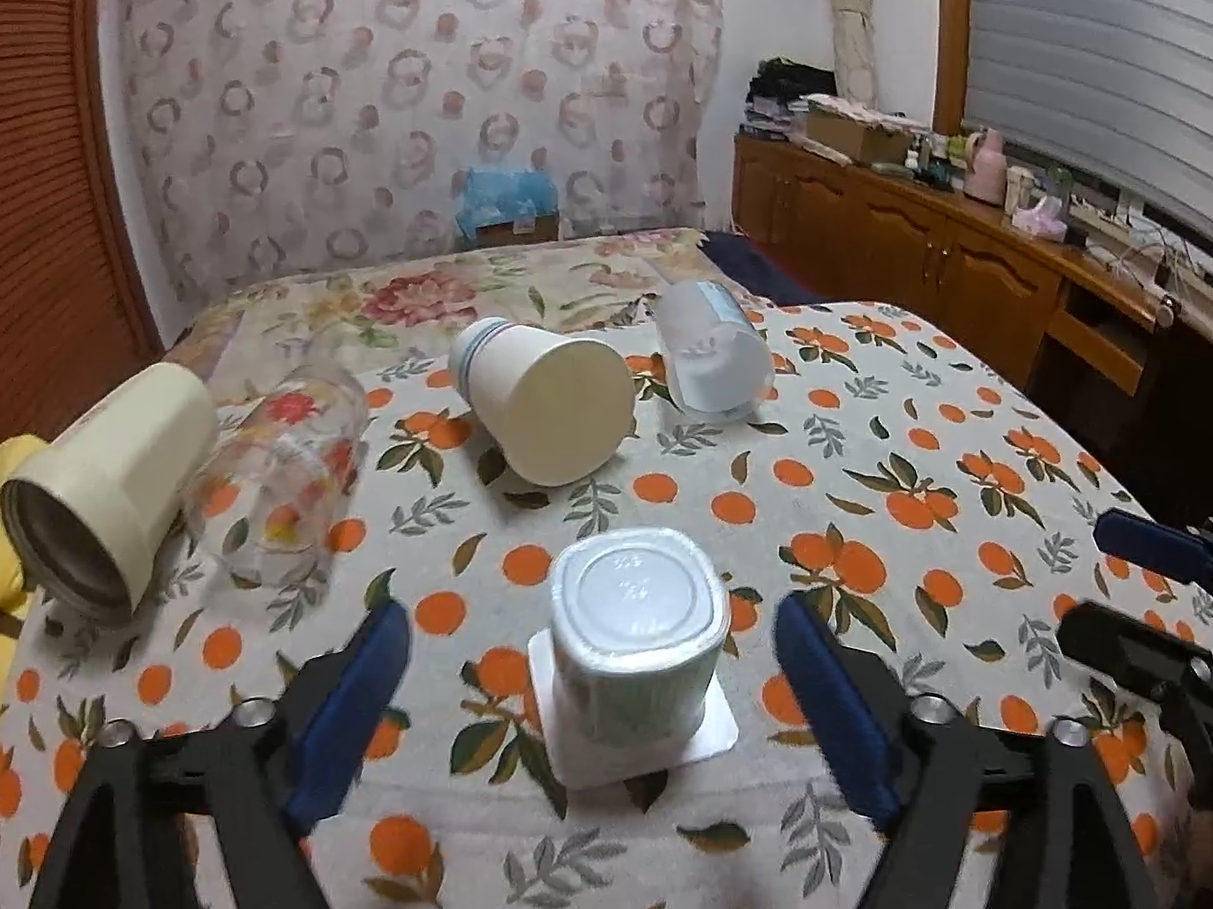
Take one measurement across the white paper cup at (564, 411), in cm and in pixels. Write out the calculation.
True size ≈ 8.6 cm
Opposite edges: (503, 320), (601, 464)
Size in the image = √((601 - 503)² + (464 - 320)²) = 174 px
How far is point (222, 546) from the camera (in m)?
0.220
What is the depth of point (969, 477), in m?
0.255
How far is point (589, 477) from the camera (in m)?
0.262
